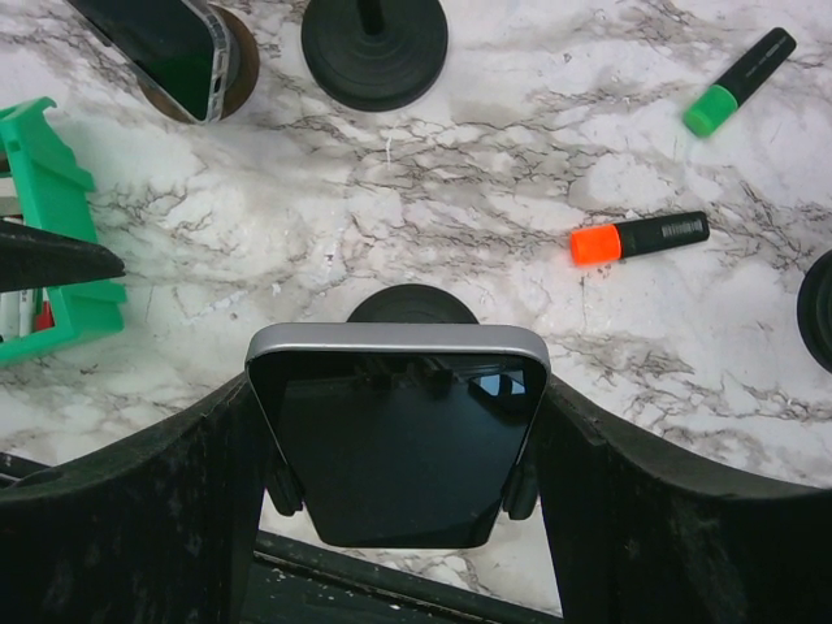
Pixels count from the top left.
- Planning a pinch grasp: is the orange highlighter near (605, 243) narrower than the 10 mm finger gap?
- No.
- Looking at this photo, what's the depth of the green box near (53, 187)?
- ~338 mm.
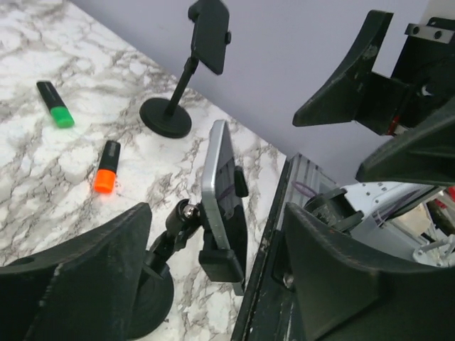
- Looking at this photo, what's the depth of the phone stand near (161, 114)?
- ~581 mm.
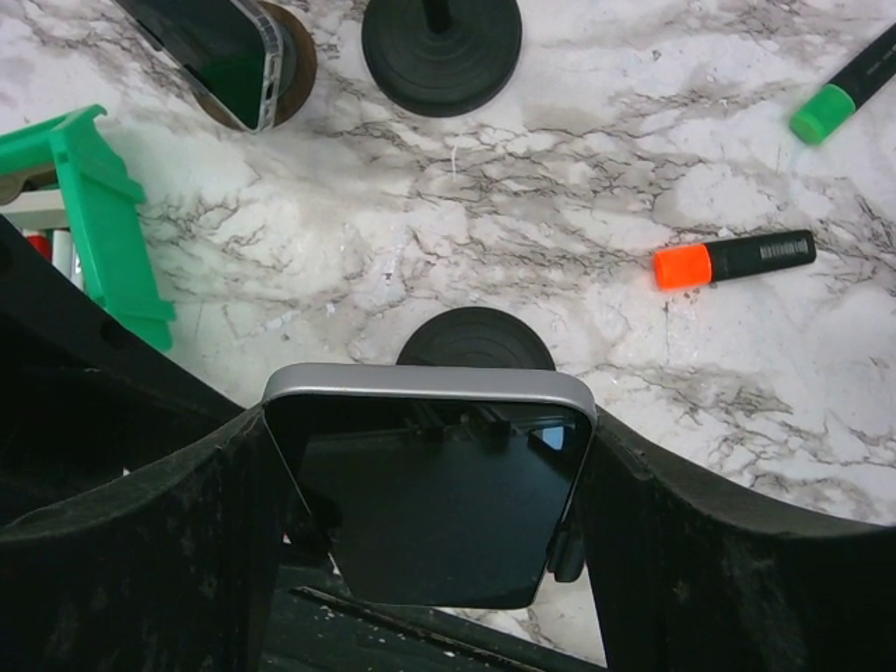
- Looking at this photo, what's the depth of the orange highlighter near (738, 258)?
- ~360 mm.
